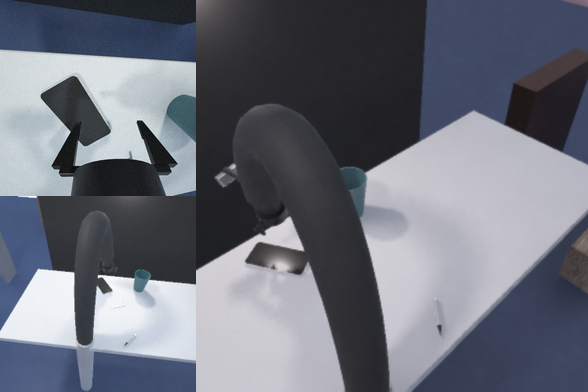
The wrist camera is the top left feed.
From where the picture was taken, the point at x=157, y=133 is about 27.0cm away.
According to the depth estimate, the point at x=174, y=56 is 101.0cm from the camera.
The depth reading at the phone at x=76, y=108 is 19.0cm.
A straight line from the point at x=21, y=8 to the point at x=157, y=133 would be 100.0cm long.
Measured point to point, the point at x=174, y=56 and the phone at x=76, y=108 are 119.1cm apart.
